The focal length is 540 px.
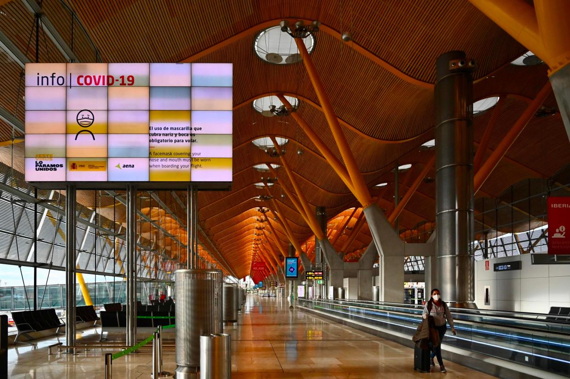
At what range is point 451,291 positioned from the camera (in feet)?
58.4

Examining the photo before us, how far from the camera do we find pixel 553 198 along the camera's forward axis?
14.5 metres

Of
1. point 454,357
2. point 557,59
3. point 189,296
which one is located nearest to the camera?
point 557,59

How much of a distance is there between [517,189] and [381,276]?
23.6m

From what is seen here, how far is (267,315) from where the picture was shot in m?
31.0

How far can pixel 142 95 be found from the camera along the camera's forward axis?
1172 centimetres

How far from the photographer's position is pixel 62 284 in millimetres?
22719

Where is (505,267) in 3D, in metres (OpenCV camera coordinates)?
(9.39, 3.32, 23.14)

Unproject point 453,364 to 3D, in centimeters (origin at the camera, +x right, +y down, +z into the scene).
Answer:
(344, 358, 1110)

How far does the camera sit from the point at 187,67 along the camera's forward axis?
11883 millimetres

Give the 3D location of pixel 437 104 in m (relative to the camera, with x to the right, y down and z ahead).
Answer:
(5.27, -2.93, 18.70)

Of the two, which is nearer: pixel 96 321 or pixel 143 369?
pixel 143 369

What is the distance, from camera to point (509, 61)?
21.6 metres

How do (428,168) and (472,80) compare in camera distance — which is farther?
(428,168)

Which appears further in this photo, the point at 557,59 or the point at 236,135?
the point at 236,135

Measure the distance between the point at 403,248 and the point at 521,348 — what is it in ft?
48.4

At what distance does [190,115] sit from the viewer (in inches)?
455

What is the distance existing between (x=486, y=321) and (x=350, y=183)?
14.5m

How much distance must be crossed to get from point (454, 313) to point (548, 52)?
7262 mm

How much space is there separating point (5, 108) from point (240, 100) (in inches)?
559

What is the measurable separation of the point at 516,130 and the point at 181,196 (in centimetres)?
2720

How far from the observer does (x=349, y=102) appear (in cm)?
2831

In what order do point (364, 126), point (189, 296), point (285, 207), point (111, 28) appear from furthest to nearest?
point (285, 207) > point (364, 126) > point (111, 28) > point (189, 296)
